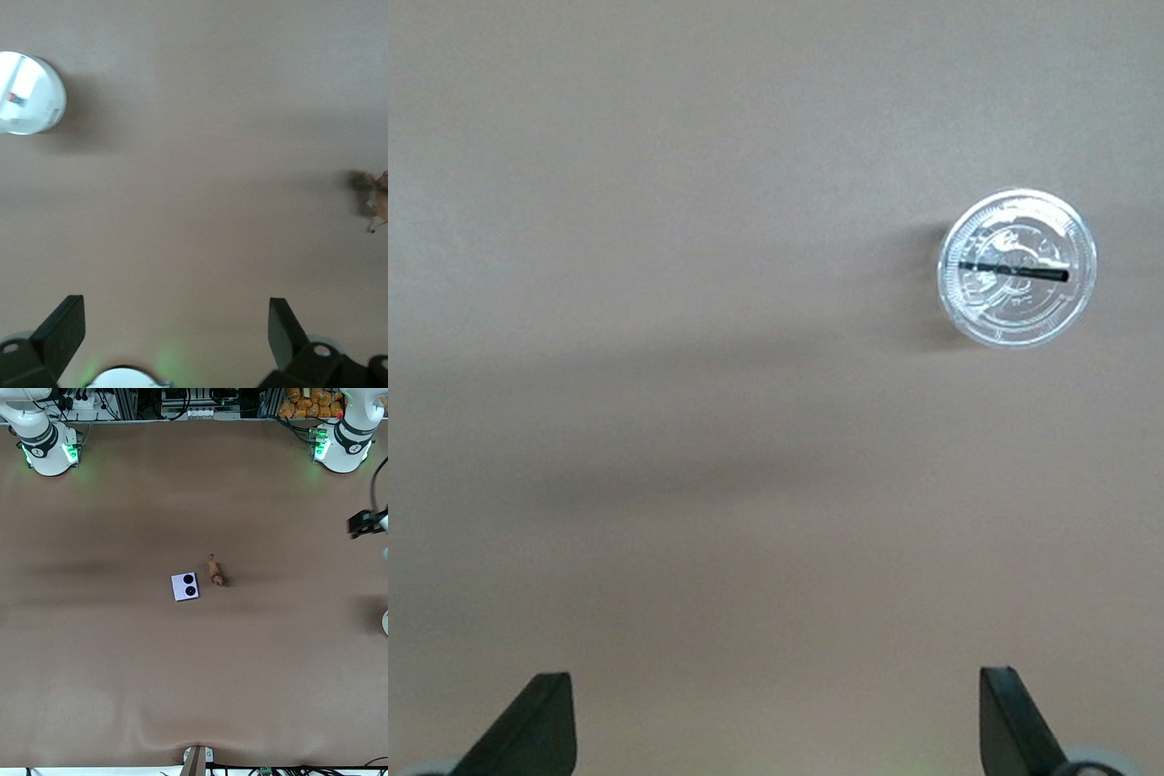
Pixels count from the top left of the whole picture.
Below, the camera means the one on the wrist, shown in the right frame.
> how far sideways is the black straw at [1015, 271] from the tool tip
Right 136 mm
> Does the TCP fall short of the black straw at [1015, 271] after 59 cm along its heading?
No
